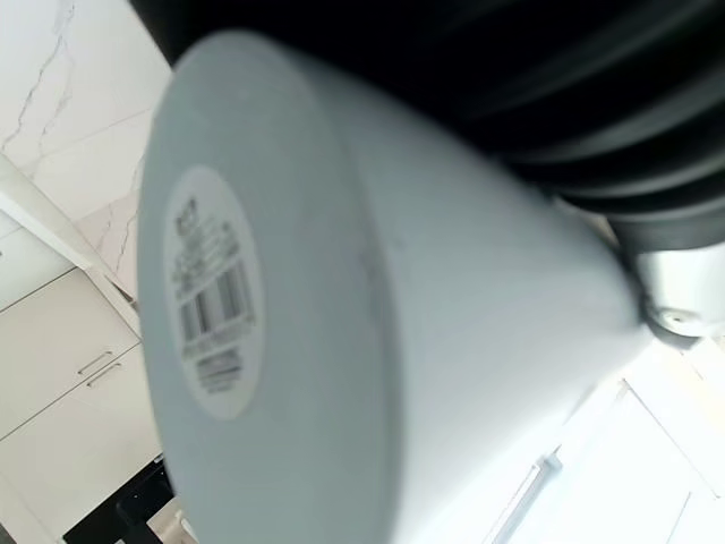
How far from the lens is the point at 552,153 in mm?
58

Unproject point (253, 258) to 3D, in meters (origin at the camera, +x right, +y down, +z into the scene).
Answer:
(-0.020, -0.005, 0.061)

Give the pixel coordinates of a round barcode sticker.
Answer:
[209,294]

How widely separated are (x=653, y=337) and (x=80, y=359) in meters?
1.783

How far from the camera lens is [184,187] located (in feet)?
0.233

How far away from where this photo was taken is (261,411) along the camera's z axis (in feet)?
0.211

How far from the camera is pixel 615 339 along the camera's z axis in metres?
0.083

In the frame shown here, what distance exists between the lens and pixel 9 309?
4.467ft

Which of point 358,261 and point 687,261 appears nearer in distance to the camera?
point 358,261

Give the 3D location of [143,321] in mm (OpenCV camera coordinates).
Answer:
(-58, 8, 91)

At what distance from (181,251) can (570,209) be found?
0.080 meters

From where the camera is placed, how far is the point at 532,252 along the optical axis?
66 mm

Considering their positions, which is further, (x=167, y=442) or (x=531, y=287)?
(x=167, y=442)

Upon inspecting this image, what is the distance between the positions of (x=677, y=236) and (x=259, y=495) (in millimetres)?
94

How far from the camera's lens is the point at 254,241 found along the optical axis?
6.1 centimetres

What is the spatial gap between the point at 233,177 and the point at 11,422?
1.821 m

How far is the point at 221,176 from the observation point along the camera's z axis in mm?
63
